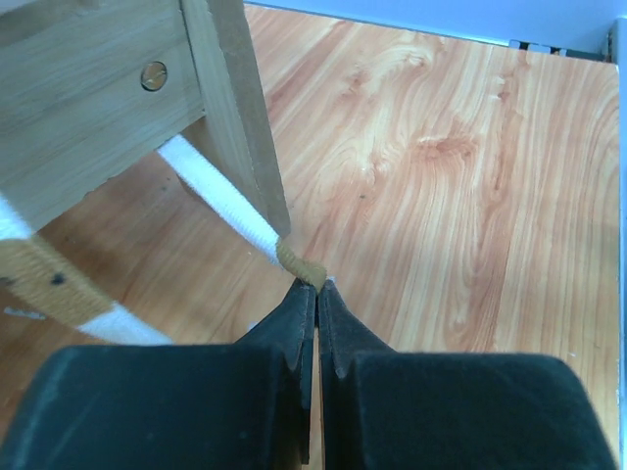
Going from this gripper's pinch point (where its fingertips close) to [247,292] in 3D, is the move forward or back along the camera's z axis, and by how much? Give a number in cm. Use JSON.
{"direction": "forward", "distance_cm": 6.3}

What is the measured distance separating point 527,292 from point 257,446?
20.8 centimetres

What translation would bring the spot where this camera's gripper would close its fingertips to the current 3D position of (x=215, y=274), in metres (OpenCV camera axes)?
(-0.059, 0.002, 0.070)

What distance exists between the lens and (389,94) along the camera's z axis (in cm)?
31.6

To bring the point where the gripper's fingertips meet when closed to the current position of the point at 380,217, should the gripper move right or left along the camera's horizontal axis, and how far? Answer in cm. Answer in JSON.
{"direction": "right", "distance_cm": 3.9}

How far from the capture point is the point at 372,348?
0.08 metres

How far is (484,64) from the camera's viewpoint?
0.34 meters

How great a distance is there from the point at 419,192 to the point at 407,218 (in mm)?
24

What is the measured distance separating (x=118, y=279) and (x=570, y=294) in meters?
0.25

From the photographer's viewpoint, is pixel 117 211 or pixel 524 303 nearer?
pixel 524 303

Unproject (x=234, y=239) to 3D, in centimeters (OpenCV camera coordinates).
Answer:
(-5.2, 0.1, 23.4)

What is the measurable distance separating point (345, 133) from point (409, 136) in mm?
47

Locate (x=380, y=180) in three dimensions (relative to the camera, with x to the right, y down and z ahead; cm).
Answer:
(4.1, -3.9, 25.8)

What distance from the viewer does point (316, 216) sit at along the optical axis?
242mm

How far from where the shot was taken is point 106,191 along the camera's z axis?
0.26m

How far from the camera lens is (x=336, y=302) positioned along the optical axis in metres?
0.11

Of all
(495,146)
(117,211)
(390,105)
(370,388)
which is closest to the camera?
(370,388)

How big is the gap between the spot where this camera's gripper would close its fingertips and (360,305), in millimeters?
62

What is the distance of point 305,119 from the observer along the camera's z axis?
0.983 ft

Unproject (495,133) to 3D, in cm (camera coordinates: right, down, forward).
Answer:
(13.0, -7.8, 28.2)

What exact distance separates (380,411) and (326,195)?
225mm

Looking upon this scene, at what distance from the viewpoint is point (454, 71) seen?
33.1 cm

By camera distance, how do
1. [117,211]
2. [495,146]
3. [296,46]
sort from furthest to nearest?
[296,46] → [495,146] → [117,211]

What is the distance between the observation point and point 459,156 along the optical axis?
0.27 metres

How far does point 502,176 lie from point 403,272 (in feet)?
0.34

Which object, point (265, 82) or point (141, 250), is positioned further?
point (265, 82)

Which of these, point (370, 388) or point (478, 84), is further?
point (478, 84)
